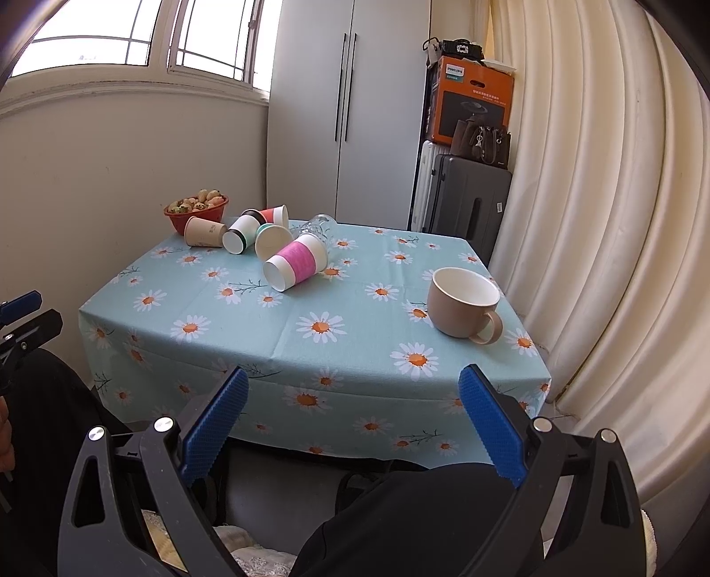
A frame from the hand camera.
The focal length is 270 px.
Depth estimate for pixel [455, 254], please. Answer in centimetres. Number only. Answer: 61
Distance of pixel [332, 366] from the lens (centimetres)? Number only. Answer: 30
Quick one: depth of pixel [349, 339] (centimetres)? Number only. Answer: 34
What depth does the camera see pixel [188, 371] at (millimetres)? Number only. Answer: 332
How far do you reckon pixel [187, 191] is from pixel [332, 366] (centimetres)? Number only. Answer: 109
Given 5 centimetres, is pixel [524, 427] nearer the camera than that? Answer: No.
